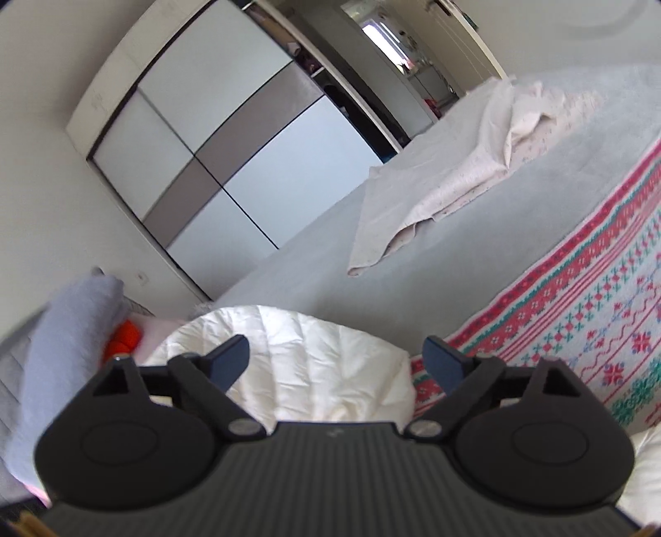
Taking depth into account, the patterned blanket at [578, 322] and the spot at [517, 215] are 176 mm apart.
Taking depth into account, the spot at [517, 72] and the spot at [396, 188] are 1355 mm apart.
Taking depth into account, the spot at [212, 125] and the spot at [316, 7] are 2330 mm apart.
Taking depth into account, the spot at [389, 115] and the spot at [566, 227] are 3338 mm apart.
The range from the camera to the patterned blanket at [578, 322] is 159 mm.
The distance between the lens and the spot at [212, 125] is 1674 mm.
Ranking the spot at [396, 188] and the spot at [566, 227] by depth, the farther comes out as the spot at [396, 188].
The z-distance from the camera to the spot at [389, 115] is 3098 mm.
